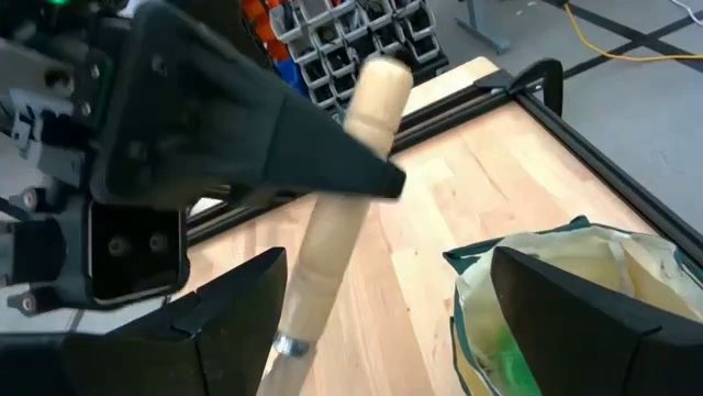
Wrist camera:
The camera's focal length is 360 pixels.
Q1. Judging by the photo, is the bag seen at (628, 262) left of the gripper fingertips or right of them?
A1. Right

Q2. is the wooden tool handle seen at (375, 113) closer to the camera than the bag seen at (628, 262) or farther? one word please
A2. Closer

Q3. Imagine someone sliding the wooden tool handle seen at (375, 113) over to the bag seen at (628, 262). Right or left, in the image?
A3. Right

